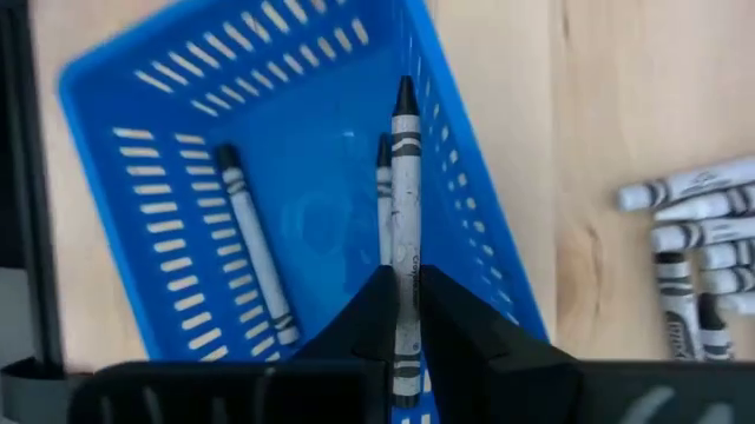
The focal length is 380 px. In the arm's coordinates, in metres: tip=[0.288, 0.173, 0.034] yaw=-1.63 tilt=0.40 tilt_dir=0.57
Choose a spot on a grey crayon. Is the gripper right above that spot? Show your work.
Grey crayon: pixel (406, 224)
Where the gripper would land: (429, 256)
Gap right in the picture ≈ -0.001 m
Gap up in the picture ≈ 0.016 m
Picture right, in the arm's axes = (cos(yaw), sin(yaw)) = (cos(-1.63), sin(-1.63)) = (-0.059, -0.998)
Picture up, in the arm's axes = (-sin(yaw), cos(yaw)) = (0.998, -0.059)
Move = gap right × picture right + gap up × picture up = -0.001 × (-0.059, -0.998) + 0.016 × (0.998, -0.059) = (0.016, 0.000) m
New position = tip + move = (0.288, 0.173) + (0.016, 0.000) = (0.304, 0.173) m
Distance to move = √(0.016² + 0.000²) = 0.016 m
Lined up (within 0.02 m)? 0.016 < 0.02, so yes
